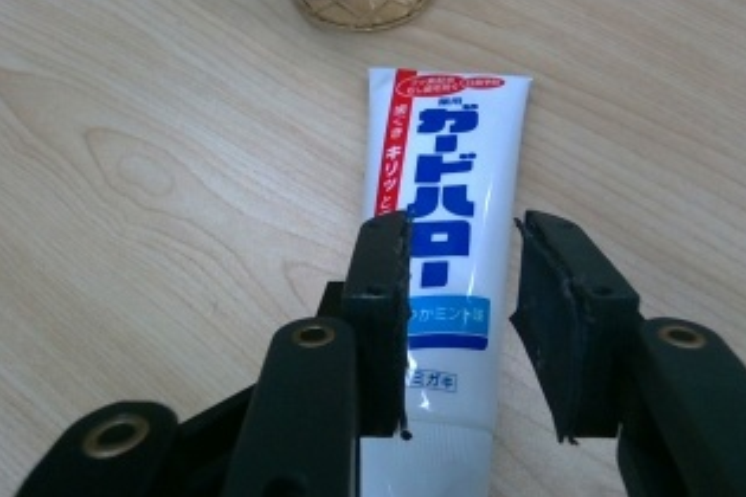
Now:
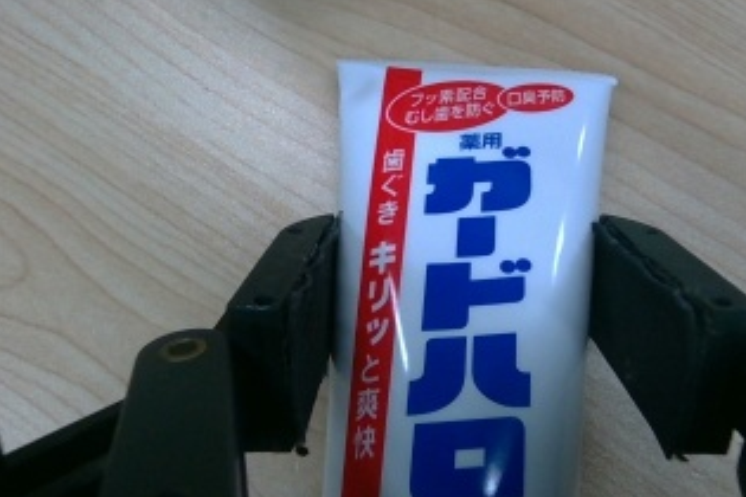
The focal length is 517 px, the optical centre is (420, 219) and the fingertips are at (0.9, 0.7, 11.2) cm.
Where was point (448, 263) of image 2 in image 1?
[430, 154]
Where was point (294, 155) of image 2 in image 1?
[340, 123]
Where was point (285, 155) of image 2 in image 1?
[334, 122]
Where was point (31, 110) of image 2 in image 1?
[182, 100]
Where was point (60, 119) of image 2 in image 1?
[197, 104]
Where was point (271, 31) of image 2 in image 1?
[326, 58]
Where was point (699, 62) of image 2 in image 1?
[587, 74]
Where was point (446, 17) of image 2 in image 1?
[433, 51]
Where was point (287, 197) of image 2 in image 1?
[335, 147]
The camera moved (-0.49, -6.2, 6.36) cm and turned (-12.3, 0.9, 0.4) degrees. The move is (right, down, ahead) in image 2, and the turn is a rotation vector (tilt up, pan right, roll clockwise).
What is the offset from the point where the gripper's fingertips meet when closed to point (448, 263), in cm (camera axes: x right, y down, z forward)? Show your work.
Match in image 1: (430, 154)
Lens distortion: small
Without the rotation = (430, 154) rotated by (12.3, -0.9, -0.4) degrees = (421, 36)
Disparity in y = 36 − 263 = -227 px
Pixels from centre = 36 − 219 = -183 px
Depth = (focal length × move down − pixels from centre × move ahead) ÷ disparity = (517 × (-6.2) − (-183) × 6.36) ÷ (-227) = (-3205.4 − (-1163.88)) ÷ (-227) = -2041.52 ÷ (-227) = 9.0 cm
Right of the camera = (x − centre x) × depth ÷ focal length = (448 − 420) × 9.0 ÷ 517 = 0.5 cm
Down from the camera = (y − centre y) × depth ÷ focal length = (263 − 219) × 9.0 ÷ 517 = 0.8 cm
Offset = (right, down, depth) − fingertips = (0.5, 0.8, 9.0) − (0.9, 0.7, 11.2) = (-0.4, 0.1, -2.2) cm
Between the fingers? yes
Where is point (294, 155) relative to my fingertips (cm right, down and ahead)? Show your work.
Match in image 1: (340, 123)
Lens distortion: small
Without the rotation = (340, 123) rotated by (12.3, -0.9, -0.4) degrees = (325, 2)
Disparity in y = 2 − 155 = -153 px
Pixels from centre = 2 − 219 = -217 px
Depth = (focal length × move down − pixels from centre × move ahead) ÷ disparity = (517 × (-6.2) − (-217) × 6.36) ÷ (-153) = (-3205.4 − (-1380.12)) ÷ (-153) = -1825.28 ÷ (-153) = 11.9 cm
Right of the camera = (x − centre x) × depth ÷ focal length = (294 − 420) × 11.9 ÷ 517 = -2.9 cm
Down from the camera = (y − centre y) × depth ÷ focal length = (155 − 219) × 11.9 ÷ 517 = -1.5 cm
Offset = (right, down, depth) − fingertips = (-2.9, -1.5, 11.9) − (0.9, 0.7, 11.2) = (-3.8, -2.2, 0.7) cm
Between the fingers? maybe
